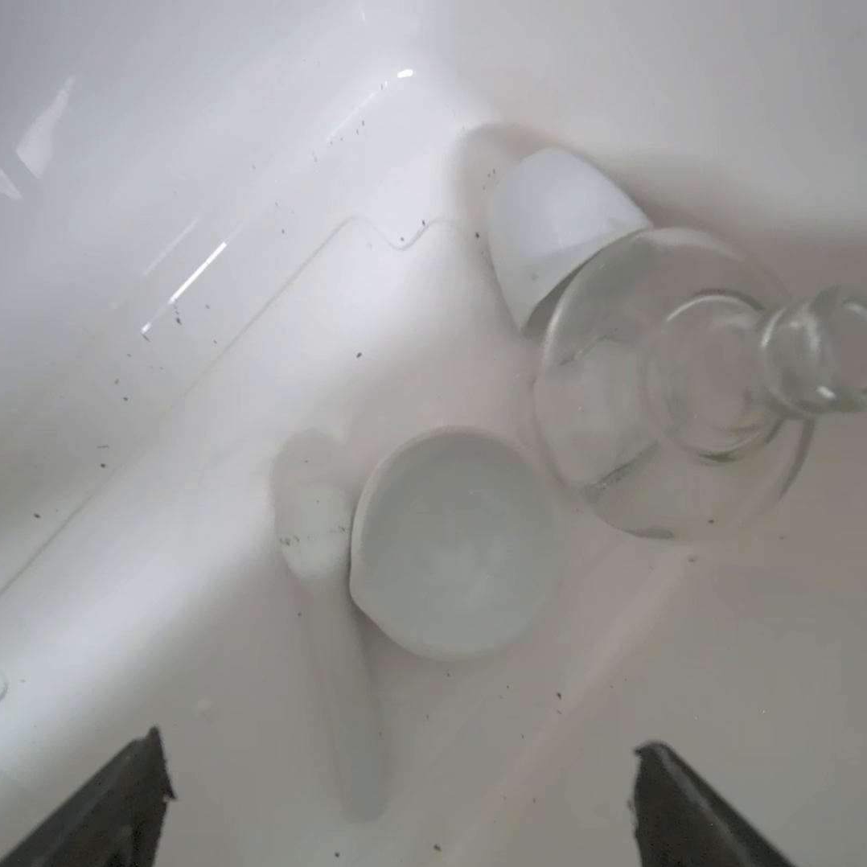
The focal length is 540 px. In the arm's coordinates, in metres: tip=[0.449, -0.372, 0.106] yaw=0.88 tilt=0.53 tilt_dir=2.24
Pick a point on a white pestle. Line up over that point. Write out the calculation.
White pestle: at (326, 585)
Going straight down, the gripper lands at: (363, 649)
Gap right in the image ~ -0.012 m
Gap up in the image ~ 0.021 m
Image right, in the arm's axes = (cos(yaw), sin(yaw)) = (cos(0.88), sin(0.88)) = (0.637, 0.771)
Image up, in the arm's axes = (-sin(yaw), cos(yaw)) = (-0.771, 0.637)
Move = gap right * image right + gap up * image up = -0.012 * (0.637, 0.771) + 0.021 * (-0.771, 0.637) = (-0.024, 0.004) m
Target = tip + move = (0.449, -0.372) + (-0.024, 0.004) = (0.425, -0.368) m
Distance to move = sqrt((-0.024)**2 + 0.004**2) = 0.024 m
Lined up already (within 0.02 m)? 0.024 >= 0.02, so no
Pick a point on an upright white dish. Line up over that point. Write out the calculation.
Upright white dish: at (456, 544)
Going straight down, the gripper lands at: (363, 649)
Gap right in the image ~ 0.026 m
Gap up in the image ~ 0.033 m
Image right, in the arm's axes = (cos(yaw), sin(yaw)) = (cos(0.88), sin(0.88)) = (0.637, 0.771)
Image up, in the arm's axes = (-sin(yaw), cos(yaw)) = (-0.771, 0.637)
Move = gap right * image right + gap up * image up = 0.026 * (0.637, 0.771) + 0.033 * (-0.771, 0.637) = (-0.009, 0.041) m
Target = tip + move = (0.449, -0.372) + (-0.009, 0.041) = (0.440, -0.331) m
Distance to move = sqrt((-0.009)**2 + 0.041**2) = 0.042 m
Lined up already (within 0.02 m)? 0.042 >= 0.02, so no
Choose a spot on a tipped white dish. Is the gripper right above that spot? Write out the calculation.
Tipped white dish: at (555, 226)
Going straight down, the gripper lands at: (363, 649)
Gap right in the image ~ 0.050 m
Gap up in the image ~ 0.114 m
Image right, in the arm's axes = (cos(yaw), sin(yaw)) = (cos(0.88), sin(0.88)) = (0.637, 0.771)
Image up, in the arm's axes = (-sin(yaw), cos(yaw)) = (-0.771, 0.637)
Move = gap right * image right + gap up * image up = 0.050 * (0.637, 0.771) + 0.114 * (-0.771, 0.637) = (-0.056, 0.111) m
Target = tip + move = (0.449, -0.372) + (-0.056, 0.111) = (0.393, -0.261) m
Distance to move = sqrt((-0.056)**2 + 0.111**2) = 0.124 m
Lined up (within 0.02 m)? 0.124 >= 0.02, so no
